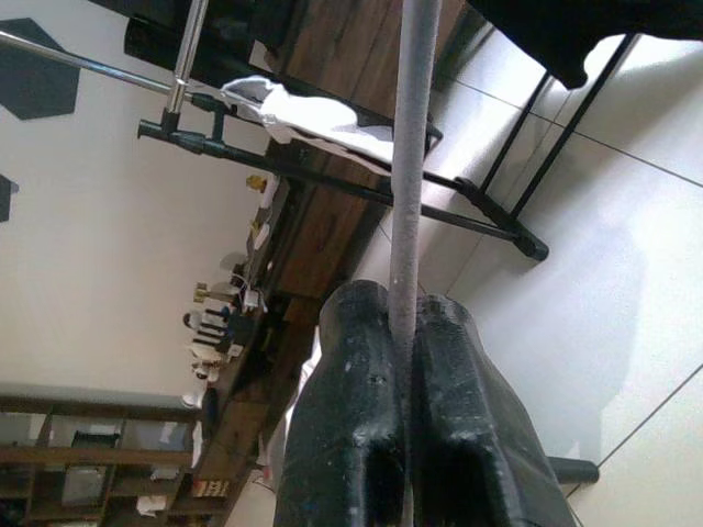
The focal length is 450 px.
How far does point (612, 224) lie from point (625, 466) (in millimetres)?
448

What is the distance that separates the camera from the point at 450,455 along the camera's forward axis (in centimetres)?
5.9

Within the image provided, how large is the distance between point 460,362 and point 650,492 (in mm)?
877

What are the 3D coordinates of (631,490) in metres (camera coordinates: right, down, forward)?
(0.468, 0.379, 0.747)

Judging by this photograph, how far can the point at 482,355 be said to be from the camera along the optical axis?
0.07m

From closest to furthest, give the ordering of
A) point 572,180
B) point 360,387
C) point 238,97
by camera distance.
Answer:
point 360,387 < point 238,97 < point 572,180

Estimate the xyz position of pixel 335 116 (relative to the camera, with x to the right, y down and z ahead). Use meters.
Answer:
(-0.031, -0.240, 0.711)

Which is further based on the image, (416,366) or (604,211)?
(604,211)

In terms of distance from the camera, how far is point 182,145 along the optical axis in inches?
28.60

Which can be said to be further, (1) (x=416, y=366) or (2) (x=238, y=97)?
(2) (x=238, y=97)

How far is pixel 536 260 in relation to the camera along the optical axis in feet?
3.36

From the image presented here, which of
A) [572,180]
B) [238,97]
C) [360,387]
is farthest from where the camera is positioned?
[572,180]

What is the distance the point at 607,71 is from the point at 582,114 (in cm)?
9.7

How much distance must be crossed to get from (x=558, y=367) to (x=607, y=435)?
0.15 metres

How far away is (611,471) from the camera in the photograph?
0.78 metres

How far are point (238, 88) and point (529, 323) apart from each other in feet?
2.53

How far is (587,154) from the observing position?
3.190 ft

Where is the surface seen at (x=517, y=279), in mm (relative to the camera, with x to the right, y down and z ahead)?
(391, 31, 1063)

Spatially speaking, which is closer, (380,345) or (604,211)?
(380,345)

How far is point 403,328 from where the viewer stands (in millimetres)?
74

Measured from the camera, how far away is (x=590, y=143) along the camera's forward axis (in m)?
0.97

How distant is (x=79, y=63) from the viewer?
0.88 m

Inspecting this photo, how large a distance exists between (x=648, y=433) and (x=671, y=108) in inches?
23.58
